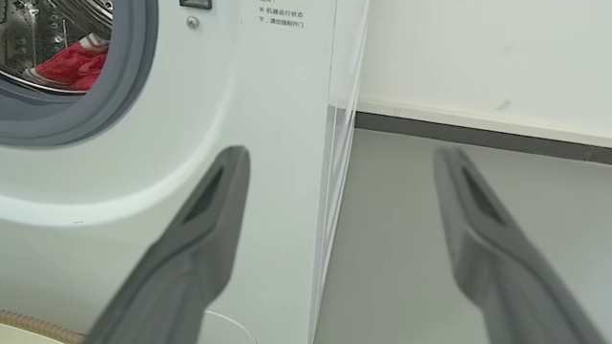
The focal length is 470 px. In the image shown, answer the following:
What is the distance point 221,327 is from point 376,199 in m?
0.43

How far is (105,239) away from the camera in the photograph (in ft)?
1.57

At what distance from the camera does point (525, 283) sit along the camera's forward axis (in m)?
0.08

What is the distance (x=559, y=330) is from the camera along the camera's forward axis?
0.07 meters

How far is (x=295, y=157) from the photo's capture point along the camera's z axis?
1.209 ft

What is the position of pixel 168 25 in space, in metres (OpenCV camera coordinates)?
(-0.101, -0.108, 0.340)

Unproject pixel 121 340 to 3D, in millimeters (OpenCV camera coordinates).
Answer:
(-25, 23, 67)

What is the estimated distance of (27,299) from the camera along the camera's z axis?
0.59m

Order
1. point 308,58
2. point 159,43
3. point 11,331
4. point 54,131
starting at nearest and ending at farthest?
point 308,58 → point 159,43 → point 54,131 → point 11,331

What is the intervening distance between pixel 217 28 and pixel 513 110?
801 millimetres

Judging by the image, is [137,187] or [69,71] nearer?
[137,187]

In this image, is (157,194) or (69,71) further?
(69,71)

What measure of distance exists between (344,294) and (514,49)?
572 mm

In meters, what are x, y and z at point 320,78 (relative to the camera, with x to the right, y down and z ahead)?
(0.010, -0.065, 0.321)

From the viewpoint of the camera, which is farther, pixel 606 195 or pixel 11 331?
pixel 606 195

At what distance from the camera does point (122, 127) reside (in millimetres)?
412

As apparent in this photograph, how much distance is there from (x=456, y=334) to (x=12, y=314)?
1.801ft

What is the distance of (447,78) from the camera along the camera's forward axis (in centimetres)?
95.0

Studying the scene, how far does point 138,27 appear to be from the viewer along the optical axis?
342mm

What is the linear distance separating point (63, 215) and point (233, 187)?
1.468ft

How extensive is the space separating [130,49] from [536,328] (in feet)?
1.16

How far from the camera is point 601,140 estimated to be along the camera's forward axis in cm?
93.6

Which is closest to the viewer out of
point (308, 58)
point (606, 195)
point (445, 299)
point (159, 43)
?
point (308, 58)
